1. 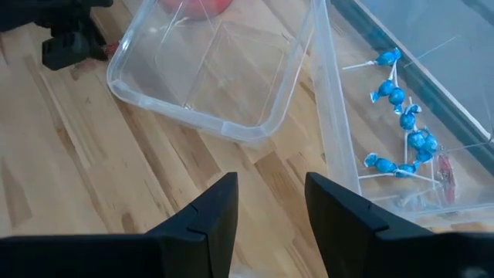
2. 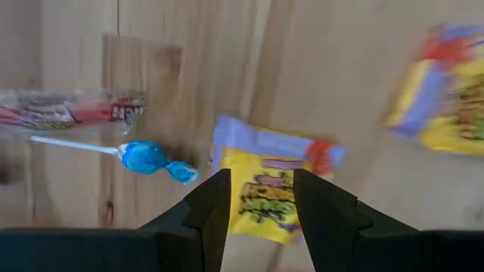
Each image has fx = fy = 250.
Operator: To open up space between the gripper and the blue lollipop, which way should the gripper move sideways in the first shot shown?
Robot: left
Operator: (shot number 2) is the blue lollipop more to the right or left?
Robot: left
